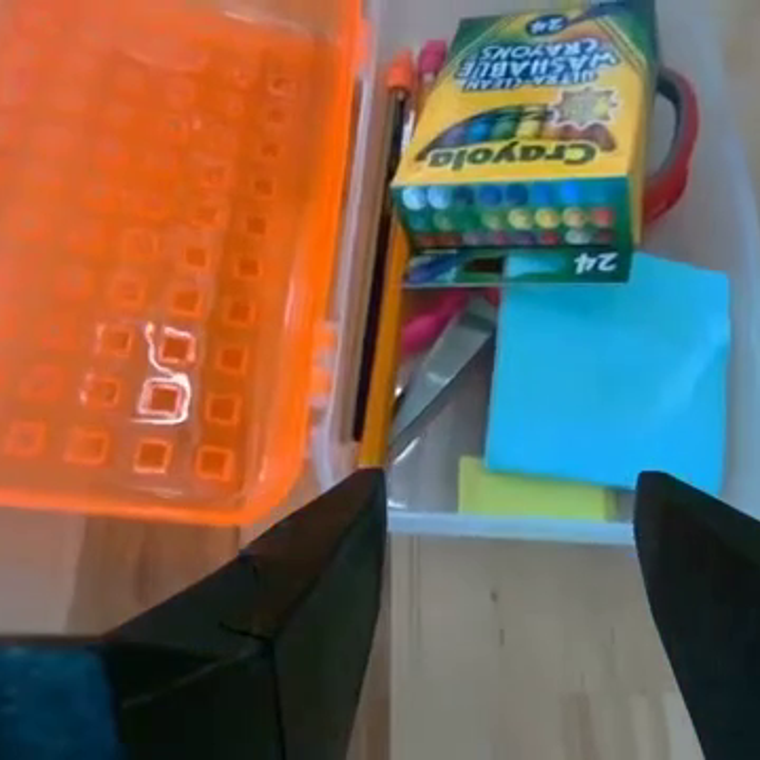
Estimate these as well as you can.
Looking at the image, does the crayon box @ [533, 129] sit to the right of the end effector? Yes
Is the pencil @ [387, 275] less than 50 millimeters from where the fingers end? No
How far off is the crayon box @ [533, 129] from whoever took this picture? Answer in a sentence. The depth is 205 millimeters.
What vertical offset, in the gripper frame, lies between the crayon box @ [533, 129] and the gripper's approach axis? Answer in a sentence. Move 58 millimeters up.
